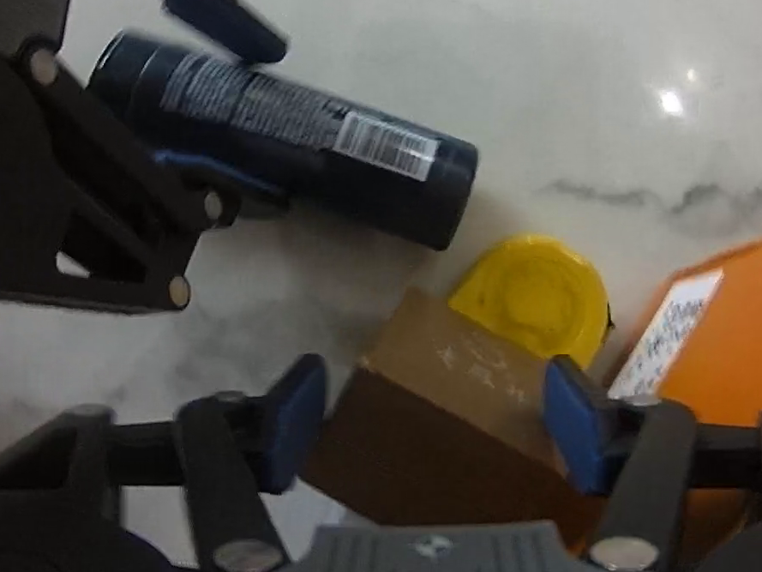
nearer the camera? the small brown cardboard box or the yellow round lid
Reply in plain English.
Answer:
The small brown cardboard box is closer to the camera.
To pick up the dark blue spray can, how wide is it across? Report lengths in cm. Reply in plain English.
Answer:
3.4 cm wide.
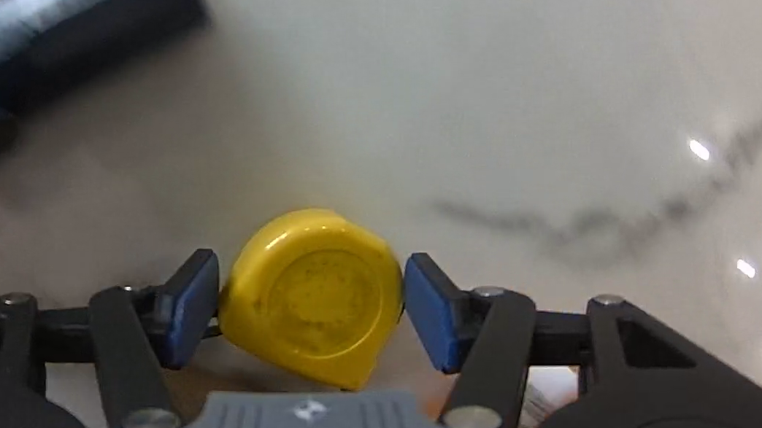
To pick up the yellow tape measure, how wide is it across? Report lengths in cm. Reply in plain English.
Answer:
4.4 cm wide.
